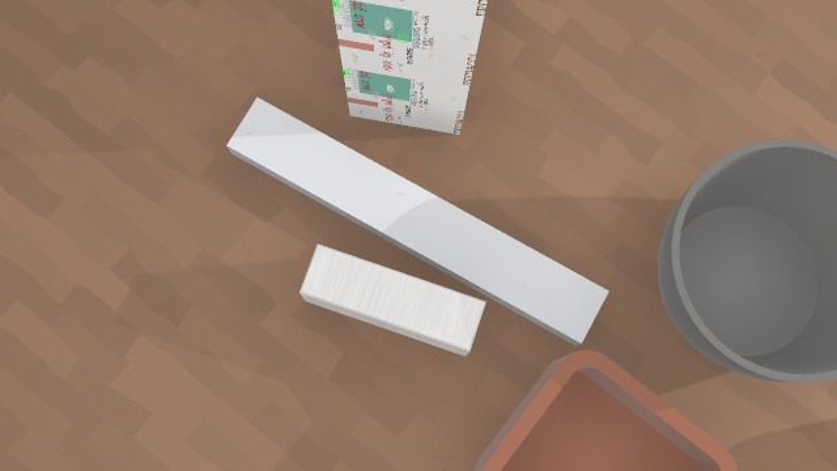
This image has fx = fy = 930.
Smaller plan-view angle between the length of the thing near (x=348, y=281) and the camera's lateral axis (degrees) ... 19
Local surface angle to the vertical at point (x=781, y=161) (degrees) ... 6
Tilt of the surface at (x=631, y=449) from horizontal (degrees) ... 0
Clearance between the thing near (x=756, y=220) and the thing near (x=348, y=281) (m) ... 0.077
